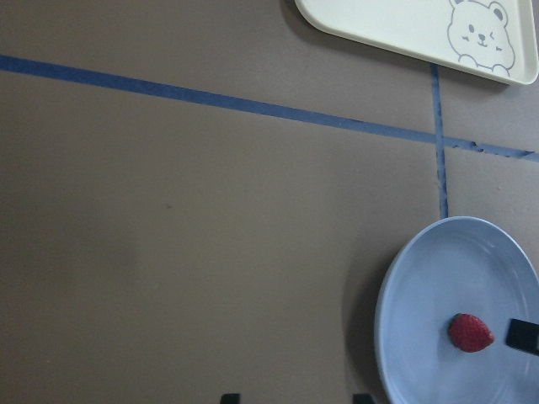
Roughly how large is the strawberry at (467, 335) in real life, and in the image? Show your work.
Real size ≈ 3.0 cm
Edge pixels: (457, 346), (482, 321)
Size in the image = √((482 - 457)² + (346 - 321)²) = 35 px
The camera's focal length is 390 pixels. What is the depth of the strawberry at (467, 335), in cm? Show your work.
Distance from the camera = focal length · real size / size in the image = 390 · 3.0 / 35 = 33.4 cm
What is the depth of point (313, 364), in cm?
29.5
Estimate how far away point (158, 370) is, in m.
0.251
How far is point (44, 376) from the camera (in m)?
0.226
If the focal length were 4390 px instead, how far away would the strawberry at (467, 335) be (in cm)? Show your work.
Distance from the camera = focal length · real size / size in the image = 4390 · 3.0 / 35 = 376.3 cm
